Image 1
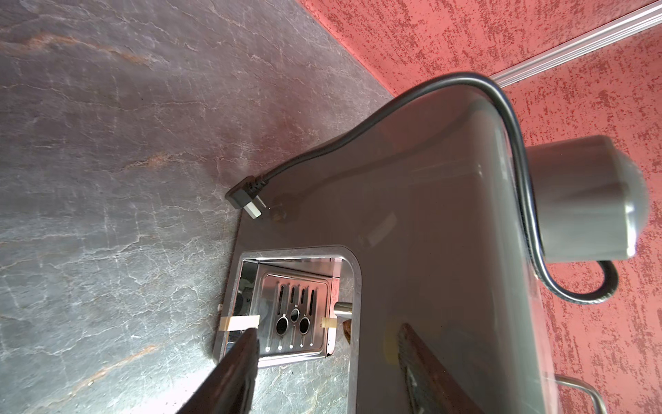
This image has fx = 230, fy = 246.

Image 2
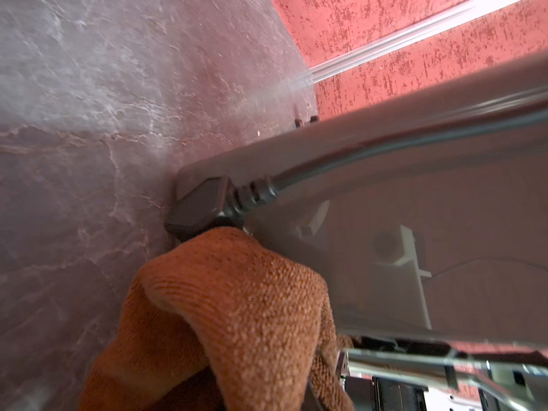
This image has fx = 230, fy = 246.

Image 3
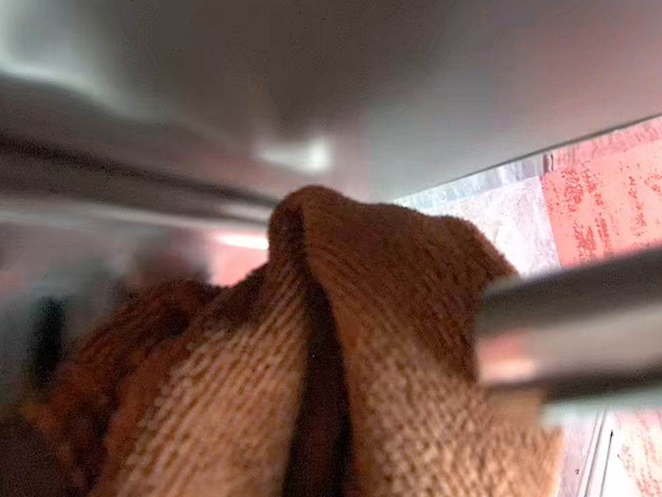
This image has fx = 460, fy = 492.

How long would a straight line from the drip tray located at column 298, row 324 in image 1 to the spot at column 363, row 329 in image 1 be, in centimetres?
19
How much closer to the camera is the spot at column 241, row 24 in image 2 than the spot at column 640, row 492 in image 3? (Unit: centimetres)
25
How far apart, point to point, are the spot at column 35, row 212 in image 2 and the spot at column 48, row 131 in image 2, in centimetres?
4
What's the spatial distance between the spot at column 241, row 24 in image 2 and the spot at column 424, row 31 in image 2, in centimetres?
62
